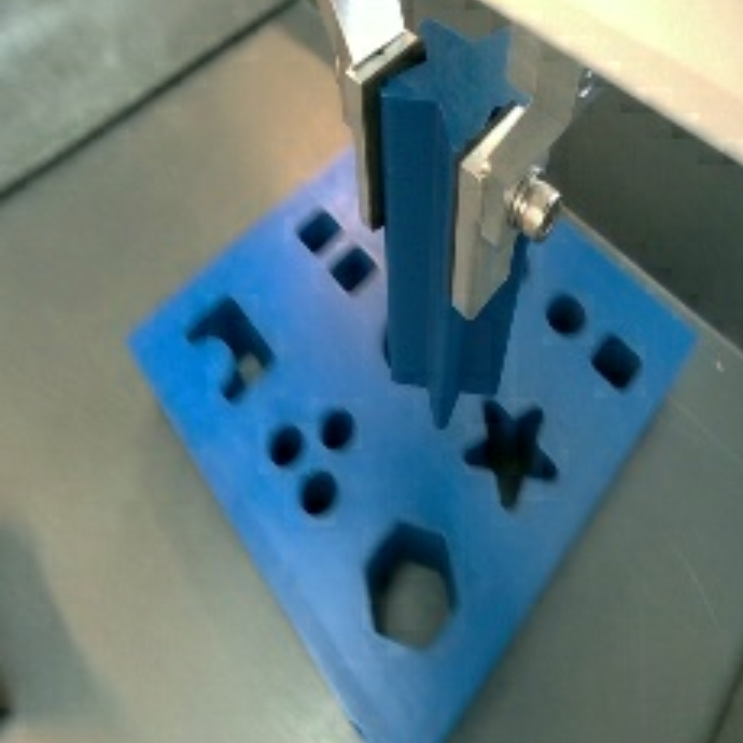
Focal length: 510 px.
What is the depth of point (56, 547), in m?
0.29
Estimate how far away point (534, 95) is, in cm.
10.0
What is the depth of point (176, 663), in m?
0.26
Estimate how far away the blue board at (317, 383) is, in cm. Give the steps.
True span ~ 24.0 cm
Edges: (178, 291), (567, 551)
Apparent span = sqrt((567 - 178)**2 + (551 - 291)**2) = 468 px
Depth = focal length * true span / apparent span = 510 * 24.0 / 468 = 26.2 cm
